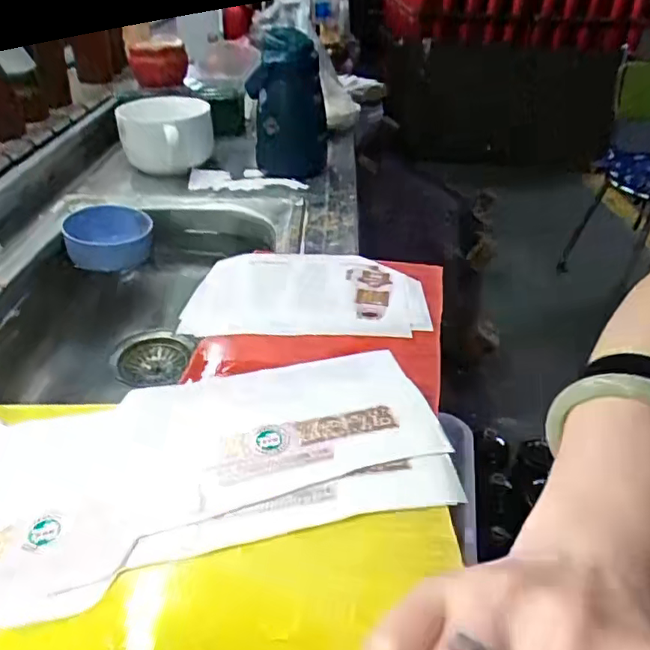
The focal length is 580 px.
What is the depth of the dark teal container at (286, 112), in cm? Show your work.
Edge pixels: (275, 27), (296, 179)
Actual span ≈ 23.1 cm
Span in pixels = √((296 − 275)² + (179 − 27)²) = 153 px
Depth = focal length × actual span ÷ span in pixels = 580 × 23.1 ÷ 153 = 87.6 cm
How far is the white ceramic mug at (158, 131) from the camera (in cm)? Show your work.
Edge pixels: (118, 135), (214, 135)
Actual span ≈ 15.0 cm
Span in pixels = 214 − 118 = 96 px
Depth = focal length × actual span ÷ span in pixels = 580 × 15.0 ÷ 96 = 90.6 cm
